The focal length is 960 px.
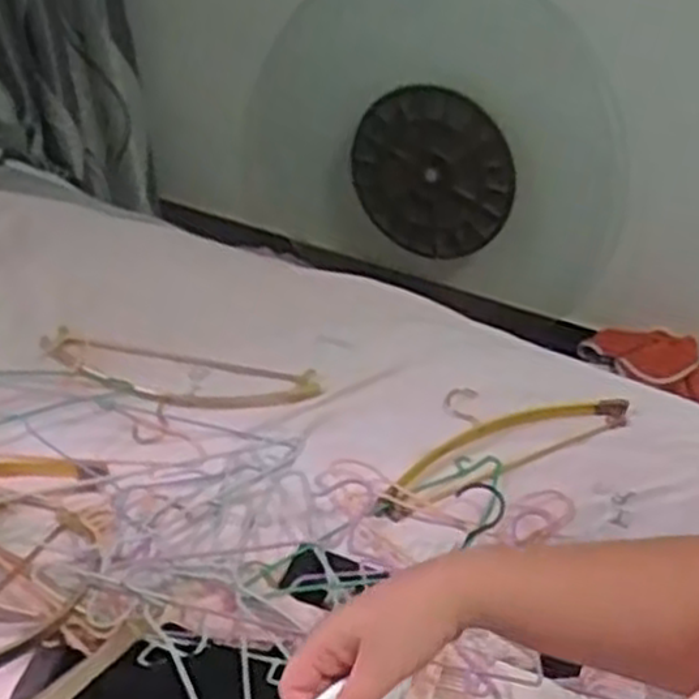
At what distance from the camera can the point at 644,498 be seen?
3.590ft

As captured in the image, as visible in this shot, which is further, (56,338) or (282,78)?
(282,78)

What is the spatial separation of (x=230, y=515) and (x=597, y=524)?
0.427 meters

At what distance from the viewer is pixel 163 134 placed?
1.881 meters

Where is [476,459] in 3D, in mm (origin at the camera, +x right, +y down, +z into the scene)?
(155, 134, 1152)

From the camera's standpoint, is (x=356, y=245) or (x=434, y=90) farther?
(x=356, y=245)

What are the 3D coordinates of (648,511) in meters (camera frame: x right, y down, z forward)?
(0.349, 0.188, 1.084)

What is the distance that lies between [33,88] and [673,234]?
1.066 meters

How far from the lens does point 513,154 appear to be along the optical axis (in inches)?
62.70

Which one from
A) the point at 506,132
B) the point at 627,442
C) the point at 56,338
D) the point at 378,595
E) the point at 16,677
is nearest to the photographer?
the point at 378,595

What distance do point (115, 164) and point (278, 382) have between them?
30.56 inches

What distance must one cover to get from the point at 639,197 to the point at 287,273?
23.25 inches

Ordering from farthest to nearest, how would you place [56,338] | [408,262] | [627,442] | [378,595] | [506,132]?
[408,262] > [506,132] > [56,338] > [627,442] > [378,595]

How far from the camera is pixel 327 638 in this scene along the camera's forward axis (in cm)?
50.0

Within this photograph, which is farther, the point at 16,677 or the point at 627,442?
the point at 627,442

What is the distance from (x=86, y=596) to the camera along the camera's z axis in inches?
39.32

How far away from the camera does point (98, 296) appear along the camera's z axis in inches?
53.18

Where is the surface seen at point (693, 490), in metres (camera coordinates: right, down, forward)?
(0.403, 0.165, 1.089)

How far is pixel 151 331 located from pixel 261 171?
0.655 m

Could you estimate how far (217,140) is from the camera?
1865 mm

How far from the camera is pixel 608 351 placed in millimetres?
1702

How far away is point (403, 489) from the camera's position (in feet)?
3.618

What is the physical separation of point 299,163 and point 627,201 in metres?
0.613
